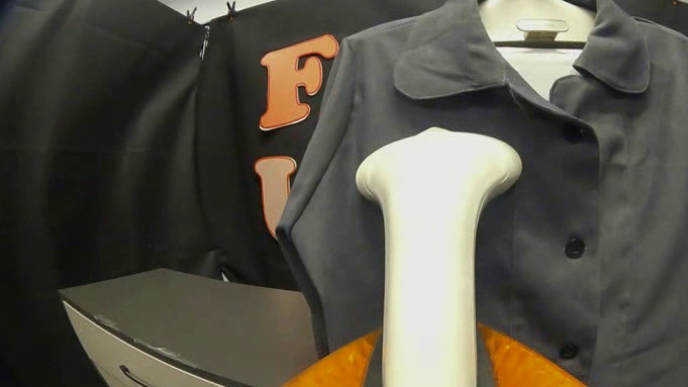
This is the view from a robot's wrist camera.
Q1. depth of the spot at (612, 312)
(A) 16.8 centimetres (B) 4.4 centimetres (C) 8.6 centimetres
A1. A

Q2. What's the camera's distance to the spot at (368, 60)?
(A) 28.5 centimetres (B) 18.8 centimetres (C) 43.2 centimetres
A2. A

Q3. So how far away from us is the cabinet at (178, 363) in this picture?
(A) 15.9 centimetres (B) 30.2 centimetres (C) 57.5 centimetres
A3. B

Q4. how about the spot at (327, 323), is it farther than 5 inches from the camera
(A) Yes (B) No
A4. A

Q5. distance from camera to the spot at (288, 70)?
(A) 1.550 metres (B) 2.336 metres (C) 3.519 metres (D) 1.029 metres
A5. D

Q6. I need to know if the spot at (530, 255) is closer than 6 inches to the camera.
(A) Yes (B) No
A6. B

